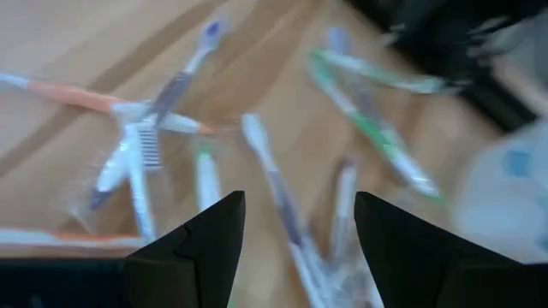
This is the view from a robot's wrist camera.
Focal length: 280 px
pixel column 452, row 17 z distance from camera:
314 mm.
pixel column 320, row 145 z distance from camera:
255 mm.
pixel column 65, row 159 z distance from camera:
177 mm.
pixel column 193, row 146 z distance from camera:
209 mm.
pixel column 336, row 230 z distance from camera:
227 mm.
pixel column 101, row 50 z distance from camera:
212 mm.
